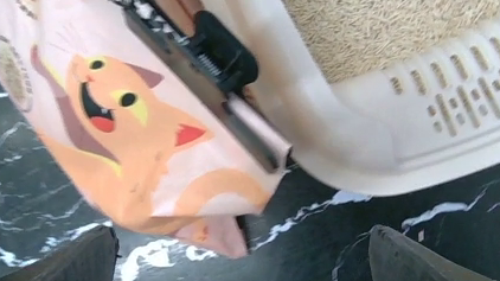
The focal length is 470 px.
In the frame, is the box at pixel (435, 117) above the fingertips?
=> yes
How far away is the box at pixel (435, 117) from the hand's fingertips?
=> 159 mm
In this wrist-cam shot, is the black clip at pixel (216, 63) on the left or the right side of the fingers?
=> left
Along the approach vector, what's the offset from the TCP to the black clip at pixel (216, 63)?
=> 79 mm
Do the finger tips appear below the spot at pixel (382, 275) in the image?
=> no
